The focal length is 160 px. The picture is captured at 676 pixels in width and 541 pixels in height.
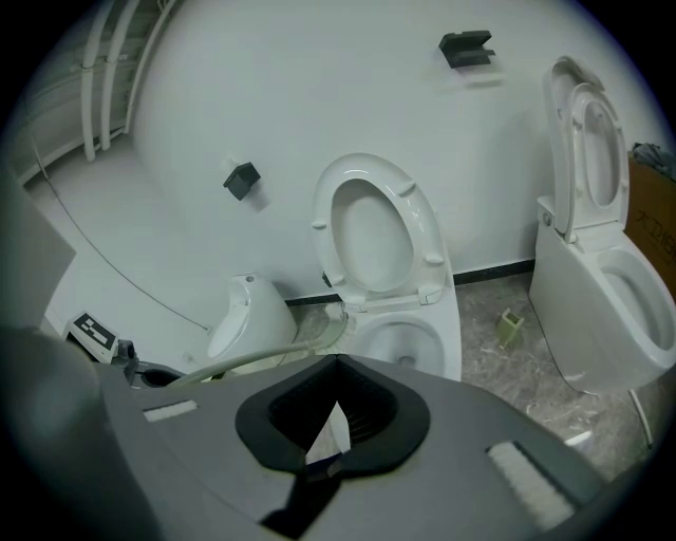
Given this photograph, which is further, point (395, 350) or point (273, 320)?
point (273, 320)

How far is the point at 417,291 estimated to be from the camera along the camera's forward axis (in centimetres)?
45.0

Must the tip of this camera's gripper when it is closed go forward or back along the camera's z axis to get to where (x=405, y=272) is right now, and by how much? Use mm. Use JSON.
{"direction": "forward", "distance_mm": 322}

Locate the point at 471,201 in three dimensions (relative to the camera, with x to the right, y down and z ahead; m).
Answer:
(0.589, -0.308, 0.540)

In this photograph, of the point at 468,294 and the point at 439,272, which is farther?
the point at 468,294

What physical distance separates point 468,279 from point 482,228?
1.056 ft

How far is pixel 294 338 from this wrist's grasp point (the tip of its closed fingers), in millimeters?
1257

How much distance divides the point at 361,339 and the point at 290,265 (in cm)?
80.3

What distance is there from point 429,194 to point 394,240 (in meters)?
0.37

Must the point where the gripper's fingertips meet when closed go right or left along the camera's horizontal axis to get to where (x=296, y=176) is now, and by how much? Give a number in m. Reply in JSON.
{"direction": "left", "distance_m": 0.189}

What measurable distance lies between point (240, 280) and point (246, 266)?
37.8 cm

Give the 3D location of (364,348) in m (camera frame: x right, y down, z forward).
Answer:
(0.107, 0.283, 0.557)

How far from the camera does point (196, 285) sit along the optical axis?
4.166 ft

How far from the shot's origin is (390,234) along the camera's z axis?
0.44 meters

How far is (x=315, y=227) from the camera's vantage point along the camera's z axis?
1.545ft

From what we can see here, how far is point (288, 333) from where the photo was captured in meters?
1.16

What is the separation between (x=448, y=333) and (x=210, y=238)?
1.67 metres

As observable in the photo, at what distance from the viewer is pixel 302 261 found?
1091mm

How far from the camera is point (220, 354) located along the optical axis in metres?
0.78

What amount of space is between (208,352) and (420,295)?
48.94 inches

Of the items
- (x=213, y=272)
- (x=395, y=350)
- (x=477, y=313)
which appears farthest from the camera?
(x=213, y=272)

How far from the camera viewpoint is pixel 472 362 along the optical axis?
0.52 m

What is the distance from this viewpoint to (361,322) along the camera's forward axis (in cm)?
52.7

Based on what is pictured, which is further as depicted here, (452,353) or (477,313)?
(477,313)

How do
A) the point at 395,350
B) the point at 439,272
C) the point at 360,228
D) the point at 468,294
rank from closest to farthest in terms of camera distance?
the point at 439,272, the point at 360,228, the point at 395,350, the point at 468,294

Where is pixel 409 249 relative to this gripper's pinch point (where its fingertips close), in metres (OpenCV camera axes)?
(0.207, -0.114, 0.306)

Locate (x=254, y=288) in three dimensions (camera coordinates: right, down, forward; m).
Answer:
(-0.531, 0.109, 0.967)
